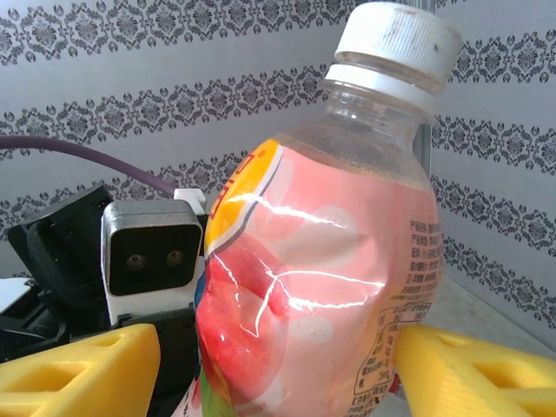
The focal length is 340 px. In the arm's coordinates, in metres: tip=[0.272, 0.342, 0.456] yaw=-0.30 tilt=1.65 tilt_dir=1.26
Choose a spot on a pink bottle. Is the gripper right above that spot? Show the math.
Pink bottle: at (321, 287)
Where the gripper would land: (280, 341)
Gap right in the picture ≈ 0.012 m
Gap up in the picture ≈ -0.012 m (measured in the arm's xy plane; from this camera angle, the point appears above the landing spot)
Picture right, in the arm's axes = (cos(yaw), sin(yaw)) = (cos(-0.30), sin(-0.30)) = (0.955, -0.296)
Picture up, in the arm's axes = (-sin(yaw), cos(yaw)) = (0.296, 0.955)
Move = gap right * picture right + gap up * picture up = 0.012 * (0.955, -0.296) + (-0.012) * (0.296, 0.955) = (0.008, -0.015) m
Goal = tip + move = (0.272, 0.342) + (0.008, -0.015) = (0.280, 0.327) m
Distance to move = sqrt(0.008^2 + (-0.015)^2) = 0.017 m
Lined up (within 0.02 m)? 0.017 < 0.02, so yes
